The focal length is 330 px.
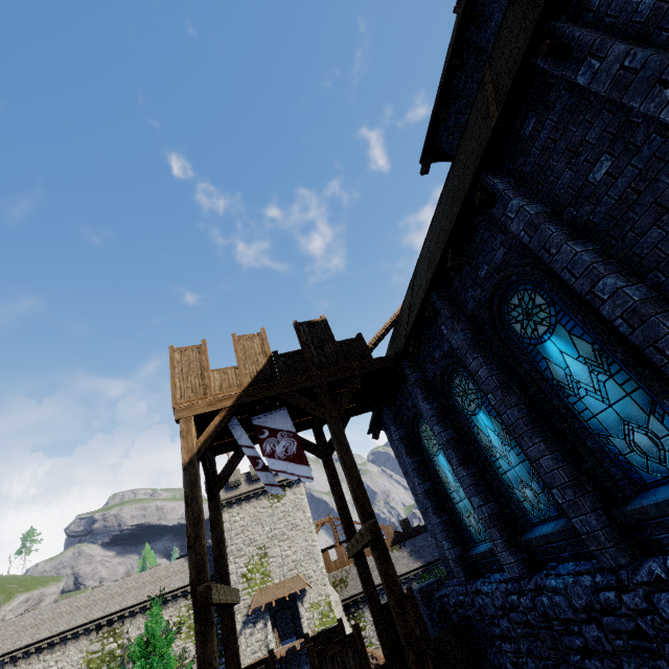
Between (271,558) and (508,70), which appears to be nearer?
(508,70)

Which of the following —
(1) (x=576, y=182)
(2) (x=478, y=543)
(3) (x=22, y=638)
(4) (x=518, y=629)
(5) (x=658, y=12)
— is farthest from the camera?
(3) (x=22, y=638)

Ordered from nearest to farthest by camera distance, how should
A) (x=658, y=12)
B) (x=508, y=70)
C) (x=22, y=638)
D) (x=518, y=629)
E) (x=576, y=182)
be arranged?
1. (x=658, y=12)
2. (x=576, y=182)
3. (x=508, y=70)
4. (x=518, y=629)
5. (x=22, y=638)

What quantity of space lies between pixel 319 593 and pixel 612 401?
38681mm

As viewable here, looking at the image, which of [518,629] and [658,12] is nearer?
[658,12]

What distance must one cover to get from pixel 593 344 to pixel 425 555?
39.7 m

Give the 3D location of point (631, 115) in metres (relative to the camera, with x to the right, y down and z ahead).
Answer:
(3.67, -2.70, 4.12)

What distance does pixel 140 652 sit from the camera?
18.0 meters

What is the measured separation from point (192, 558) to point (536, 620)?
7.25 meters

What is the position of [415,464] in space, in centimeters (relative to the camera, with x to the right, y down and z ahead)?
(282, 452, 1162)

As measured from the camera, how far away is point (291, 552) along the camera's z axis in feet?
118

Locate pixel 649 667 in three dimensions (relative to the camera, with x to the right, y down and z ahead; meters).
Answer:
(4.41, 4.65, 4.68)

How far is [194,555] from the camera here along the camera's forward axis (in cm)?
714

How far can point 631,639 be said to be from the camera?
4.89 m

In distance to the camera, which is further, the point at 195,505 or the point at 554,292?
the point at 195,505

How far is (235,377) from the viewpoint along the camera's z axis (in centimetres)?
998

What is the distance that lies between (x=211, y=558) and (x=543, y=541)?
133 ft

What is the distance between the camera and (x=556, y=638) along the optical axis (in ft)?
21.1

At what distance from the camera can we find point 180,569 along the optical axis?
3616 cm

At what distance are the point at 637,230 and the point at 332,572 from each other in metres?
42.9

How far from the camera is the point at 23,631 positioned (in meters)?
32.1

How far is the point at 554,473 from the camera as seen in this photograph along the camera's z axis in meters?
5.80

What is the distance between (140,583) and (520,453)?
43.9 meters
